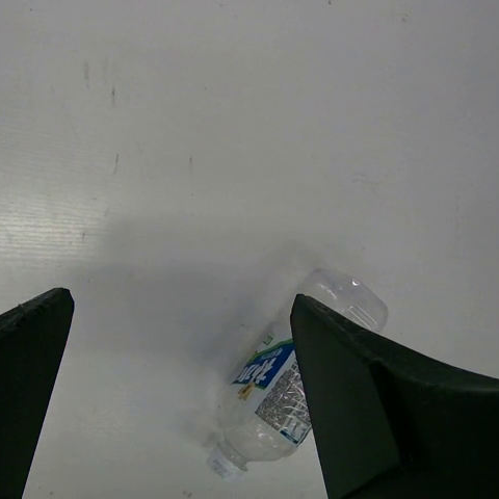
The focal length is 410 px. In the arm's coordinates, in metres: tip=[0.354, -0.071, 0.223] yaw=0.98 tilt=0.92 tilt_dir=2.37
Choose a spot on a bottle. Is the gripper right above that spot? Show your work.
Bottle: pixel (264, 415)
Spot straight below the gripper: (135, 277)
Gap right in the image ≈ 0.095 m
Gap up in the image ≈ -0.104 m
Image right, in the arm's axes = (cos(yaw), sin(yaw)) = (cos(0.98), sin(0.98)) = (0.557, 0.830)
Image up, in the arm's axes = (-sin(yaw), cos(yaw)) = (-0.830, 0.557)
Move = gap right * image right + gap up * image up = 0.095 * (0.557, 0.830) + (-0.104) * (-0.830, 0.557) = (0.139, 0.021) m
New position = tip + move = (0.354, -0.071) + (0.139, 0.021) = (0.493, -0.050) m
Length of the move = sqrt(0.139^2 + 0.021^2) = 0.141 m
Lined up (within 0.02 m)? 0.141 >= 0.02, so no
